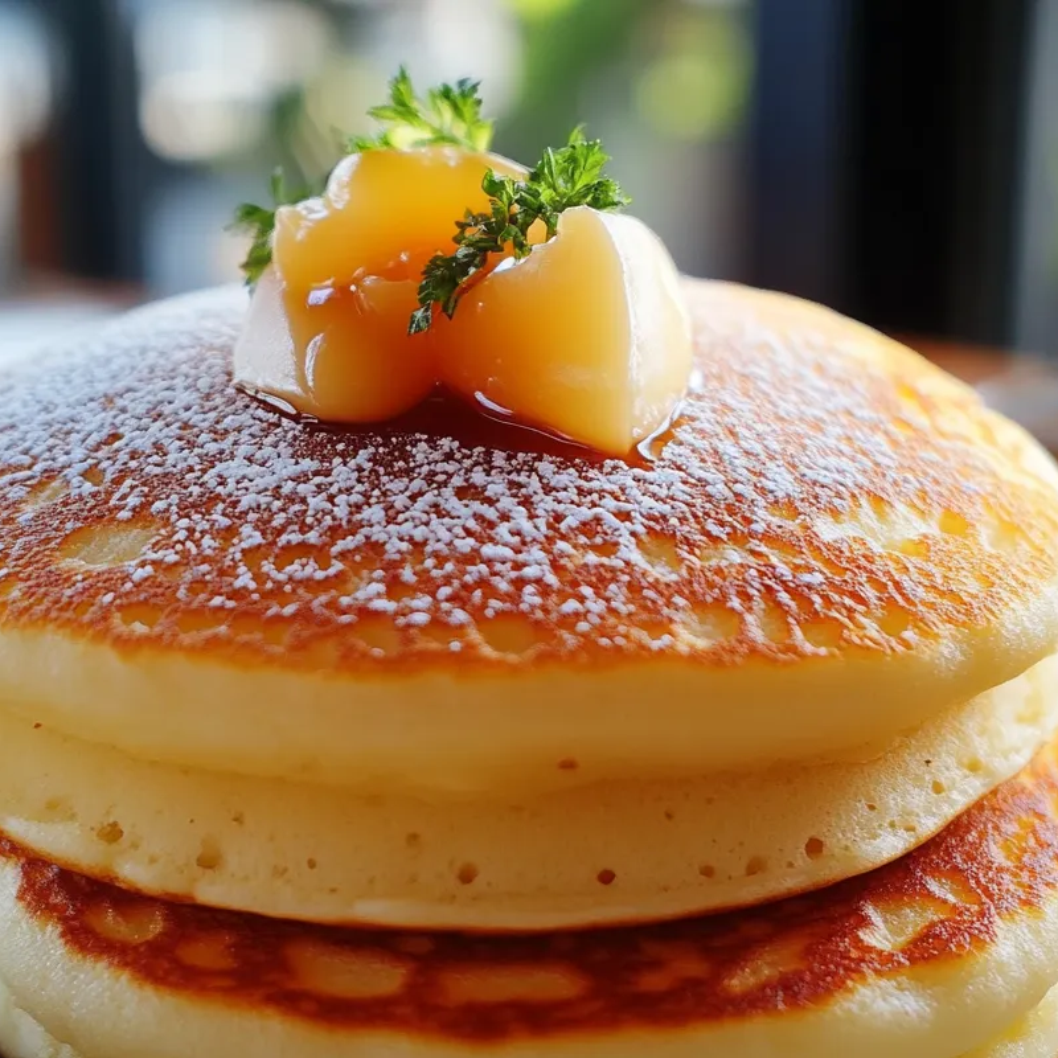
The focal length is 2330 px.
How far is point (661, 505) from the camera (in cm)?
23.1
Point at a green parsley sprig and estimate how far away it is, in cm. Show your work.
Location: (517, 220)
Edges: (409, 328), (602, 150)
Apparent size = sqrt((602 - 409)^2 + (328 - 150)^2) = 263 px
Actual size ≈ 2.8 cm
Distance = focal length * actual size / apparent size = 2330 * 2.8 / 263 = 24.8 cm
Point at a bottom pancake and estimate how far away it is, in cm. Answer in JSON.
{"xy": [560, 989], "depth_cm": 22.3}
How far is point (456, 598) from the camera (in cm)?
22.0
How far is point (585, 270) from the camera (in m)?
0.241
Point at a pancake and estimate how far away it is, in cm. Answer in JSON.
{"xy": [468, 566], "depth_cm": 22.3}
